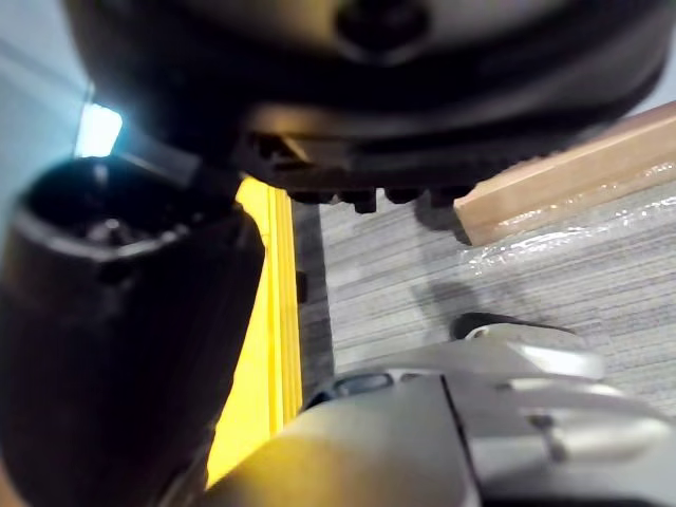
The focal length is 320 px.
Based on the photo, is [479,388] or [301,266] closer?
[479,388]

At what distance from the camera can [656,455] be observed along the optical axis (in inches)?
3.32

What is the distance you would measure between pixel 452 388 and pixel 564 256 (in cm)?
53.0

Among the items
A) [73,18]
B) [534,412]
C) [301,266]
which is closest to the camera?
[73,18]

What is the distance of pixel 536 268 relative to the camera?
55.0 centimetres

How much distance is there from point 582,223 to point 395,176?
0.611 metres

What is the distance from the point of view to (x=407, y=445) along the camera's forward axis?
6.2cm

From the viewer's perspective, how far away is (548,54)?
0.041 metres

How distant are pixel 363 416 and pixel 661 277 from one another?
0.625 meters

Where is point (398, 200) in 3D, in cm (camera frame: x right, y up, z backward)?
(1.8, 2.1, -11.0)

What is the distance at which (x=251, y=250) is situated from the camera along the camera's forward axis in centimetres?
6.4

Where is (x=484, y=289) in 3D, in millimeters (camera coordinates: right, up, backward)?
(248, -52, -576)

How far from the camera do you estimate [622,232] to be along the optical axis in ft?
1.684

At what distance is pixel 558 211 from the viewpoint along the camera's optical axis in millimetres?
538

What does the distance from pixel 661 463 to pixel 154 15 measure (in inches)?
5.53

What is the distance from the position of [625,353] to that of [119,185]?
637 millimetres

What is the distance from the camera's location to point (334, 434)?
2.54 inches

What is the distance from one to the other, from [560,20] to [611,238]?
24.64 inches

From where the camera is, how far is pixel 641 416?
0.102m

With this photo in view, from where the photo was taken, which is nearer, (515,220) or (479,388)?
(479,388)

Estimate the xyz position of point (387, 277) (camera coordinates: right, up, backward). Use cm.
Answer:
(8.5, -3.4, -65.5)

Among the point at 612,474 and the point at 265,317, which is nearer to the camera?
the point at 612,474

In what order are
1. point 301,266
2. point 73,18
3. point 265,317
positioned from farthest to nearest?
point 301,266
point 265,317
point 73,18
